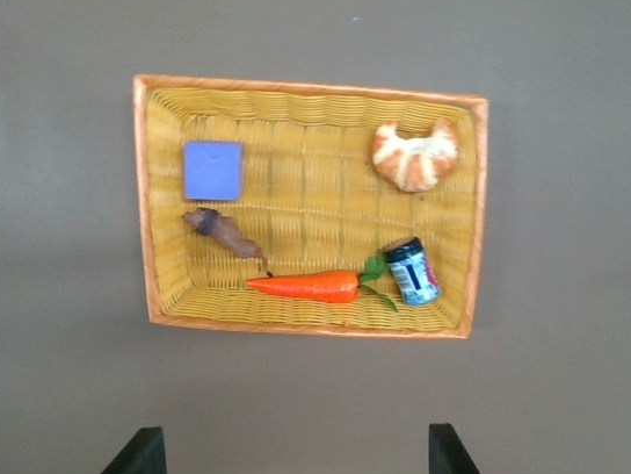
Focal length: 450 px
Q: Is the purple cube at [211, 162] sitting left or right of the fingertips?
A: Left
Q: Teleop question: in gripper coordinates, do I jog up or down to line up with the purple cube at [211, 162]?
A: Up
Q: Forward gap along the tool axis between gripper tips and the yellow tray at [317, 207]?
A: ~428 millimeters
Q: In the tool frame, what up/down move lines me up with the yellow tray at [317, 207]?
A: 89 millimeters up
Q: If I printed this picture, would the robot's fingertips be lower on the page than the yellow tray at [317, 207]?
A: Yes
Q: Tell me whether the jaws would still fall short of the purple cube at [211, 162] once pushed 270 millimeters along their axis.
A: Yes
